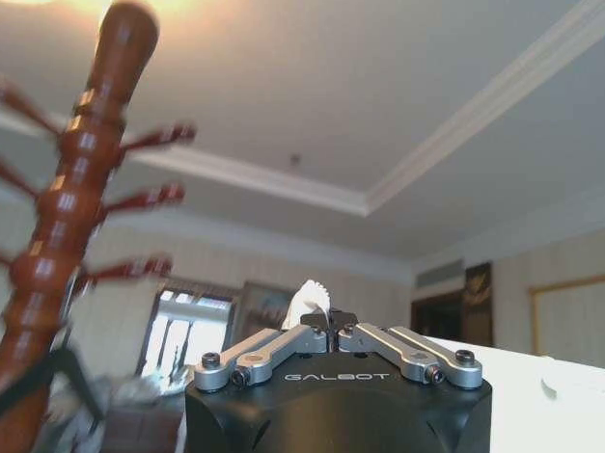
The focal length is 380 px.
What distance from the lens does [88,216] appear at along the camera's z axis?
515 mm

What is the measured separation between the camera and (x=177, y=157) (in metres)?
2.751

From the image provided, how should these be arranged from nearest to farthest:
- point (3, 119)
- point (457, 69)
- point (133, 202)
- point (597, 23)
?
point (133, 202) → point (597, 23) → point (457, 69) → point (3, 119)

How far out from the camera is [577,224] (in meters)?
2.450

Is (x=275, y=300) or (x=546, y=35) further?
(x=275, y=300)

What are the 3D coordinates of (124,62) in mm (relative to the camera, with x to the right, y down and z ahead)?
(-269, -250, 578)

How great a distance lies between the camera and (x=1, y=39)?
193.7cm

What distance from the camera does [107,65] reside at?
56.8cm

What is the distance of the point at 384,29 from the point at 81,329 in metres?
3.168

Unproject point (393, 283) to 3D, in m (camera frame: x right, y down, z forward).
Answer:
(1.000, 0.631, 4.166)

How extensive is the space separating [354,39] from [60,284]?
160.2 cm

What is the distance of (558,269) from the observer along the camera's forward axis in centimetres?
251.5

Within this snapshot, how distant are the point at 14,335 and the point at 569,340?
277.8 cm

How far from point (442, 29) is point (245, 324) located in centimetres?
287.4

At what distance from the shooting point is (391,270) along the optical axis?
13.755 feet

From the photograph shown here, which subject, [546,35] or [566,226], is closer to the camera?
[546,35]

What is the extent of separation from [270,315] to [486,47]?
2.808m

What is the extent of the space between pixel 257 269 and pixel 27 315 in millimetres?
3327

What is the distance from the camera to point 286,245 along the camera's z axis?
12.804ft

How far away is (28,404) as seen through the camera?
0.428 m

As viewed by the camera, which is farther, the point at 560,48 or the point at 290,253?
the point at 290,253

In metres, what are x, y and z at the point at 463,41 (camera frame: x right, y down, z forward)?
(0.702, -0.805, 1.649)

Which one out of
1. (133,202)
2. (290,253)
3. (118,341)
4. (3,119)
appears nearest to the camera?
(133,202)
